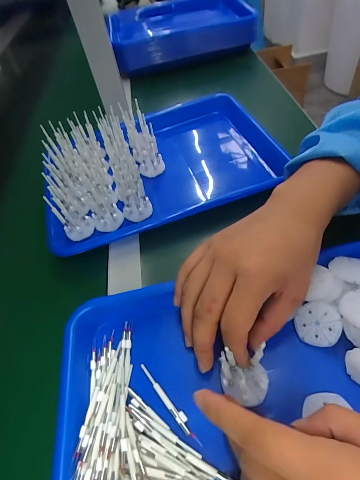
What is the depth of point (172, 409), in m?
0.244
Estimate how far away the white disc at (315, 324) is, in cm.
26.0
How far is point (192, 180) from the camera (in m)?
0.392
